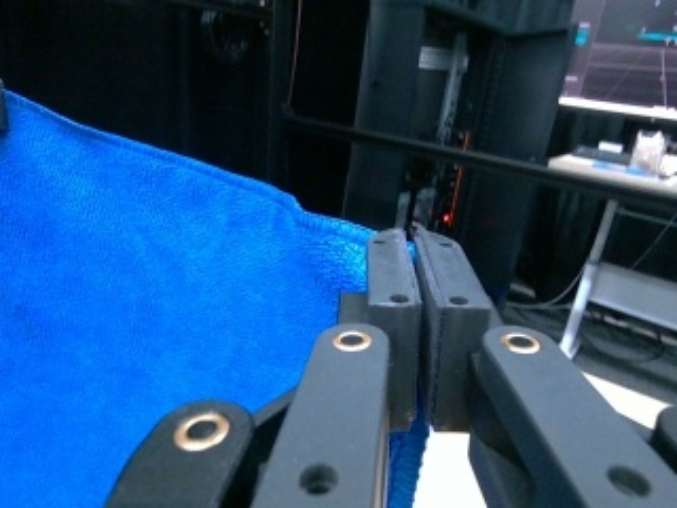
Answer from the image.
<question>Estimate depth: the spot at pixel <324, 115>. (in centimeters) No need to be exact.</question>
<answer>Looks like 151 cm.</answer>
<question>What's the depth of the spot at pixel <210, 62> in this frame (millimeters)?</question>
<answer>The spot at pixel <210, 62> sits about 1424 mm away.</answer>
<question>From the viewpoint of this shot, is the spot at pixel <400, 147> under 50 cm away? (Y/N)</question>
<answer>N</answer>
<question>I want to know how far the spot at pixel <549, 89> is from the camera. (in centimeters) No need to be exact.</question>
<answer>It's about 141 cm away.</answer>
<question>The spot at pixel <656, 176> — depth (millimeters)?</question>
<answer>About 1088 mm from the camera.</answer>
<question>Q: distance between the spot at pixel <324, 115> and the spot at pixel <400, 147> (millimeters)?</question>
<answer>Just about 367 mm.</answer>
